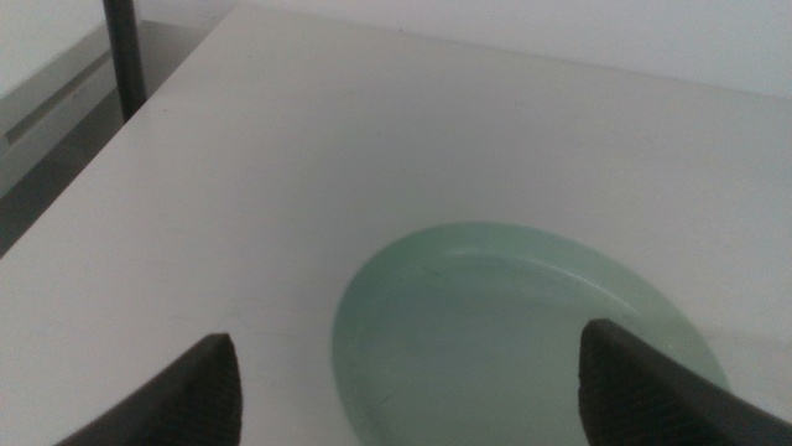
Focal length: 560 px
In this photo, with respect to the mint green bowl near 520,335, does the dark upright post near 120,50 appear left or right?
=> left
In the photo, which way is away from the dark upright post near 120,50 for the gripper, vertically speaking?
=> down
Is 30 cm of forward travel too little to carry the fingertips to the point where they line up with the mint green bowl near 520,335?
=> No
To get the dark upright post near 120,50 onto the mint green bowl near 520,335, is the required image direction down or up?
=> down
